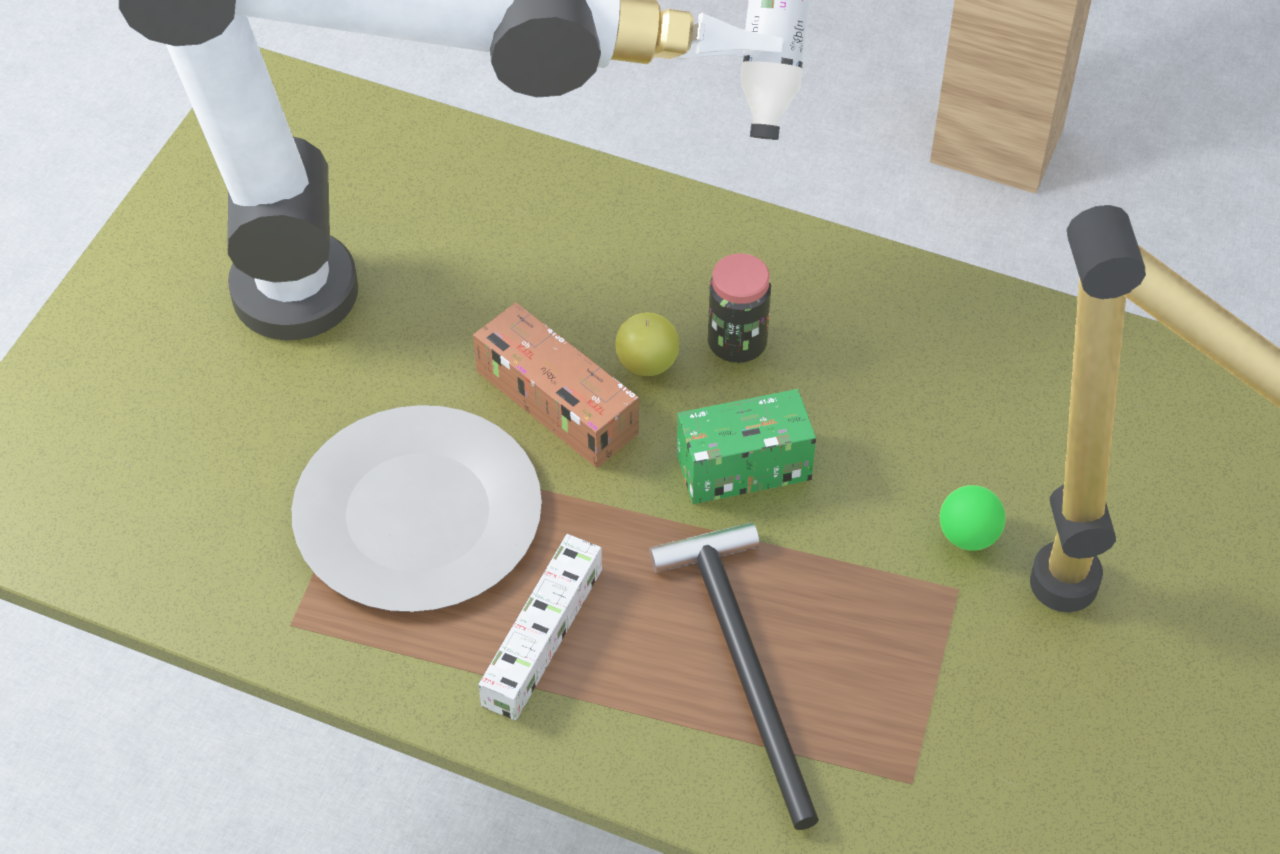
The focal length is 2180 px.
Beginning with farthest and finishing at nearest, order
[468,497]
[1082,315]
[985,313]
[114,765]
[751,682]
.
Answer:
[114,765], [985,313], [468,497], [751,682], [1082,315]

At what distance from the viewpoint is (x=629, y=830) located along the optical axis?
6.777 feet

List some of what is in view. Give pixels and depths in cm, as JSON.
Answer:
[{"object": "plate", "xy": [416, 508], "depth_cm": 227.3}]

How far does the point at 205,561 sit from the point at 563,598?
0.381m

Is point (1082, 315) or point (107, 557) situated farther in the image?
point (107, 557)

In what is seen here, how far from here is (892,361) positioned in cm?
239.4

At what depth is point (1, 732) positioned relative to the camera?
3.084 m

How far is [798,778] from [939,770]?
0.142 meters

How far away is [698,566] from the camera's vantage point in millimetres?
2218

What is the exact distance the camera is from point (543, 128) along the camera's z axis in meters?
3.786

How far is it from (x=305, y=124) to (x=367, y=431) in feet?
1.578

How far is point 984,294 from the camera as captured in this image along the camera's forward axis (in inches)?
96.50

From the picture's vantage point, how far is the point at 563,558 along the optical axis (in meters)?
2.188

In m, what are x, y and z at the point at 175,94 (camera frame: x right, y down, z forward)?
(-0.818, -0.586, 3.837)

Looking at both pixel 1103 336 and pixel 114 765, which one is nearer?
pixel 1103 336

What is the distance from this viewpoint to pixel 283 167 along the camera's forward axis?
7.383 ft

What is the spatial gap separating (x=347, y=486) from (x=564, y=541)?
25.2 cm

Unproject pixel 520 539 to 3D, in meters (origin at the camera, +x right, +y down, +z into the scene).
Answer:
(-0.123, 0.116, 2.238)
